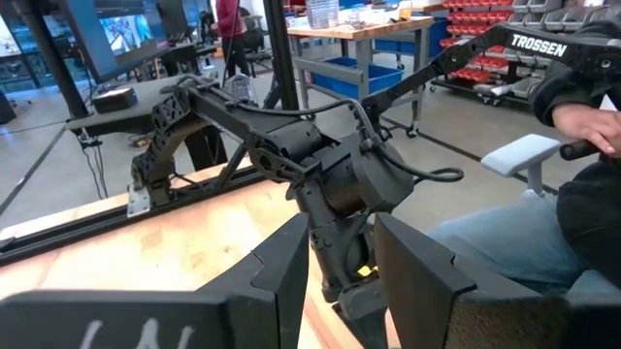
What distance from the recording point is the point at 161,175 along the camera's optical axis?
0.738 metres

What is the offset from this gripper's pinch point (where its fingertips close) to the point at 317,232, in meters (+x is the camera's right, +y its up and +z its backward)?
(-0.005, -0.036, -0.213)

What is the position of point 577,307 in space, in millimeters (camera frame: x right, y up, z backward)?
(30, -15, -35)

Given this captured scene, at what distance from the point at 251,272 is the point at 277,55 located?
737mm

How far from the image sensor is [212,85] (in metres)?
0.438

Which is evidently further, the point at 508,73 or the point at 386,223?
the point at 508,73

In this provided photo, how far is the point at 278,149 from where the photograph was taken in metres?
0.325

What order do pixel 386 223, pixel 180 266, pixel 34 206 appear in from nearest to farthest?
pixel 386 223, pixel 180 266, pixel 34 206

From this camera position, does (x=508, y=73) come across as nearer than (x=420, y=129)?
No

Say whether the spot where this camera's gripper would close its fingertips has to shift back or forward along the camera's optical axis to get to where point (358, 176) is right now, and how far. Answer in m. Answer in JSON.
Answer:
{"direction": "forward", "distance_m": 0.170}

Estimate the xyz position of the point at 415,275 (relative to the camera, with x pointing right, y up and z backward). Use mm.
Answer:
(24, -23, -74)

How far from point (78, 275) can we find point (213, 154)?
0.633 metres

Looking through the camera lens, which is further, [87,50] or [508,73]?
[508,73]

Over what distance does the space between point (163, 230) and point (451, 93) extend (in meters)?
3.991

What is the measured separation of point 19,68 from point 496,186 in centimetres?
694.2

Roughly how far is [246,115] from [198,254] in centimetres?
35.4

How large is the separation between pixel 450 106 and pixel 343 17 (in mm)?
1647

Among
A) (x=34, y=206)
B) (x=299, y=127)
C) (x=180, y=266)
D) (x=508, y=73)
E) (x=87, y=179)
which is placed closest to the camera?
(x=299, y=127)

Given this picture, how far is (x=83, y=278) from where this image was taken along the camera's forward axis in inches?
23.24

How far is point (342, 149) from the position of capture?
0.971 feet

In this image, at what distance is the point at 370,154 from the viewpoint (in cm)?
28.9

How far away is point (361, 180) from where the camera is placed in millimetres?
279

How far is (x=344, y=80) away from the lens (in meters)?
2.508

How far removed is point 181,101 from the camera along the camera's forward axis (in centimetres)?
43.9

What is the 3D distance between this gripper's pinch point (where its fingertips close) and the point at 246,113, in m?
0.303

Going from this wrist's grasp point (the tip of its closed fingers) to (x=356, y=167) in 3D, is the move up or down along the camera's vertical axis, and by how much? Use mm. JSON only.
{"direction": "up", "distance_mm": 29}

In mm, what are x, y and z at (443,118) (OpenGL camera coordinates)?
(1351, 612, -3240)
